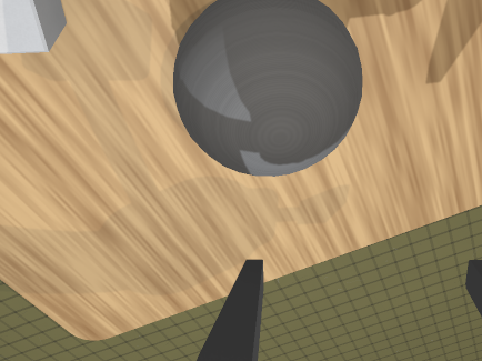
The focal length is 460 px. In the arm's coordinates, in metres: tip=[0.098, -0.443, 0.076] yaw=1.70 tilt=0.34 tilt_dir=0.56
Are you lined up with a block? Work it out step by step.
Block: at (0, 0)
Spot straight below the gripper: (314, 126)
Gap right in the image: about -0.119 m
Gap up in the image: about 0.087 m
Image right, in the arm's axes = (cos(yaw), sin(yaw)) = (cos(1.70), sin(1.70)) = (-0.129, 0.992)
Image up, in the arm's axes = (-sin(yaw), cos(yaw)) = (-0.992, -0.129)
Move = gap right * image right + gap up * image up = -0.119 * (-0.129, 0.992) + 0.087 * (-0.992, -0.129) = (-0.071, -0.129) m
New position = tip + move = (0.098, -0.443) + (-0.071, -0.129) = (0.027, -0.572) m
Length of the move = sqrt((-0.071)^2 + (-0.129)^2) = 0.147 m
Lined up (within 0.02 m)? 0.147 >= 0.02, so no
